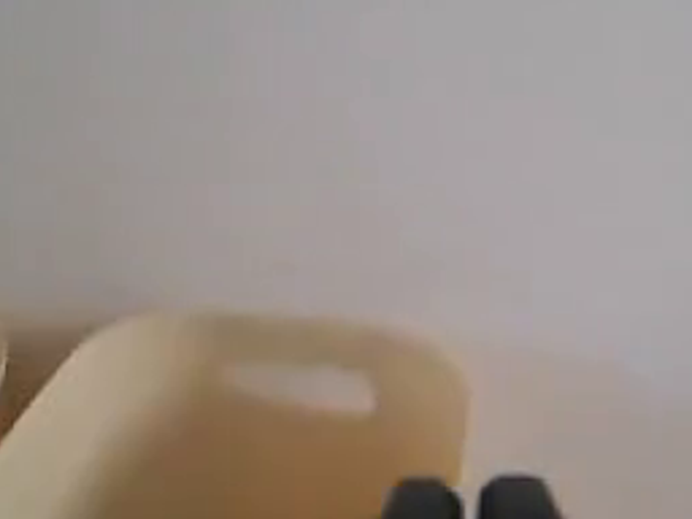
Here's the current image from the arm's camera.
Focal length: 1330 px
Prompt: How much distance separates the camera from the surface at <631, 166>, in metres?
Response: 0.558 metres

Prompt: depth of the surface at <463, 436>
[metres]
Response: 0.556 metres

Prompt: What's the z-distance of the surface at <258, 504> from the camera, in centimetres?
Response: 67.7 centimetres

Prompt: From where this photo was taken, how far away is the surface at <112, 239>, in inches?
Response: 24.1 inches

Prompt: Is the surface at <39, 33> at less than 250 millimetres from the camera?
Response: no

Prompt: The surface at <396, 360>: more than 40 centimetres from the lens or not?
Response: yes

